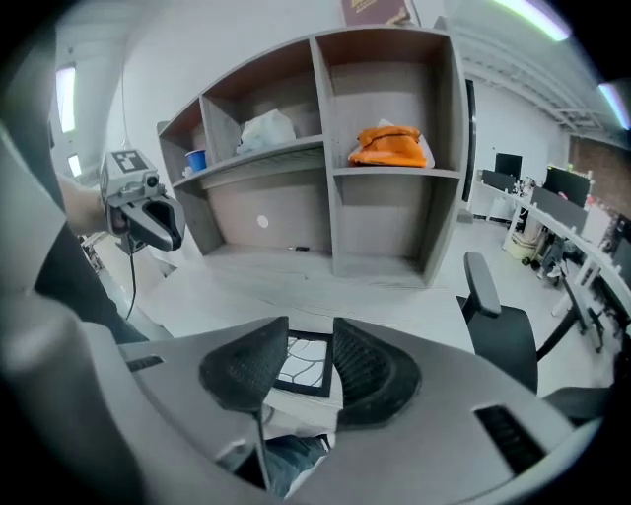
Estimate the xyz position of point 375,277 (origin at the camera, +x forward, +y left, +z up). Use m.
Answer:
(0.397, -0.173, -0.082)

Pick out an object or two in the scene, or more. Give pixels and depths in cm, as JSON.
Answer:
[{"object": "white bag", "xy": [265, 128], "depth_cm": 27.0}, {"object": "blue cup", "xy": [198, 159], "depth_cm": 39.1}]

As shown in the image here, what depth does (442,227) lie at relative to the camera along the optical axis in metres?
0.277

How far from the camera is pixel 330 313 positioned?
0.324 meters

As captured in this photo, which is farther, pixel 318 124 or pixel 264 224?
pixel 264 224

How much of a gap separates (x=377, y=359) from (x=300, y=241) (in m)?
0.508

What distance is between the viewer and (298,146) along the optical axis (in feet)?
0.915

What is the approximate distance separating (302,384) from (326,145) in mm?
424

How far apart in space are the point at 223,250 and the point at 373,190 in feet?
2.236

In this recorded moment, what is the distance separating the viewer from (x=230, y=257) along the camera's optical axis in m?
0.580

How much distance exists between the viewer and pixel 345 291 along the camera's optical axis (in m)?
0.372

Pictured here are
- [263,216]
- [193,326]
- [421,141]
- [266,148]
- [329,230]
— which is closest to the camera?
[421,141]

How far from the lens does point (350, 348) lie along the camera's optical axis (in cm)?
8.8

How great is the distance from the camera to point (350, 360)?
0.286 ft

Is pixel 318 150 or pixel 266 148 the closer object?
pixel 266 148

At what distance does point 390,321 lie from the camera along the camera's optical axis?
0.923ft

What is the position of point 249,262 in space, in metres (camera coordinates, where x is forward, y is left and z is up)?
(0.537, 0.244, -0.054)

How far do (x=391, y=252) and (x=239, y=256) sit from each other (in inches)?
22.99
